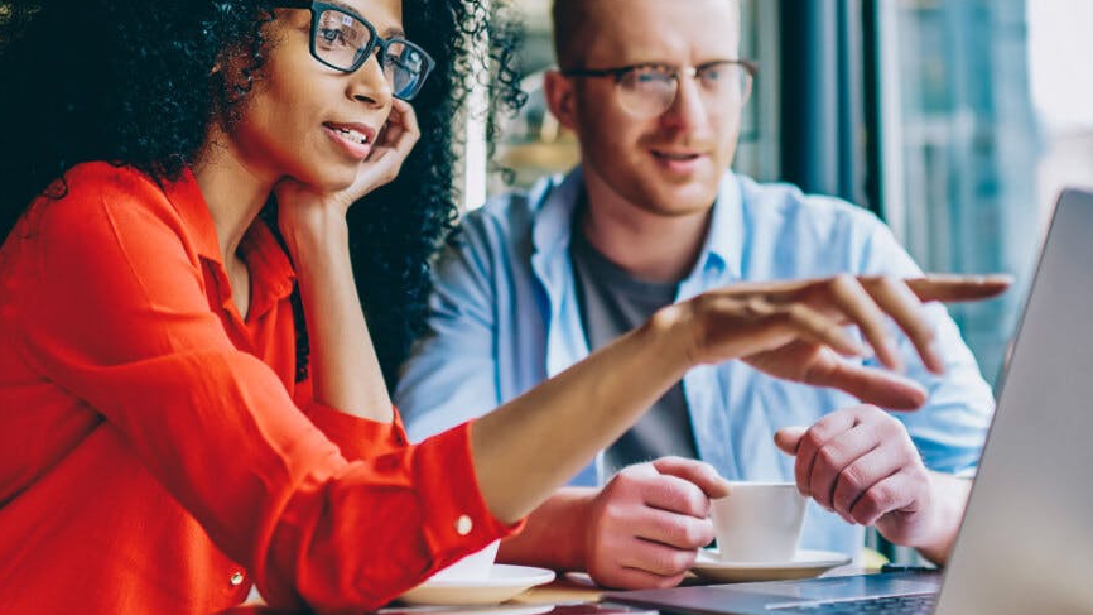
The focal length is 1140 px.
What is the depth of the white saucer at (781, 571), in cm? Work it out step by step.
Edges: (691, 567), (847, 566)
Actual span ~ 13.6 cm
Span in pixels = sqrt((847 - 691)**2 + (567 - 566)**2) = 156 px
Distance from the camera = focal length * actual span / span in pixels = 1140 * 13.6 / 156 = 99.4 cm
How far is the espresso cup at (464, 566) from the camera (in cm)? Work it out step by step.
Edges: (432, 579), (499, 545)
Actual span ~ 5.6 cm
Span in pixels = sqrt((499 - 432)**2 + (579 - 545)**2) = 75 px
Distance from the camera = focal length * actual span / span in pixels = 1140 * 5.6 / 75 = 85.1 cm
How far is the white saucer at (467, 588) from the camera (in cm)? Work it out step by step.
Edges: (398, 601), (555, 574)
Actual span ~ 11.5 cm
Span in pixels = sqrt((555 - 398)**2 + (601 - 574)**2) = 159 px
Distance from the camera = focal length * actual span / span in pixels = 1140 * 11.5 / 159 = 82.5 cm
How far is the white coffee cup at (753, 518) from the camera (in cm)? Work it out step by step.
Edges: (711, 514), (805, 514)
Actual span ~ 8.4 cm
Span in pixels = 805 - 711 = 94 px
Distance from the camera = focal length * actual span / span in pixels = 1140 * 8.4 / 94 = 101.9 cm
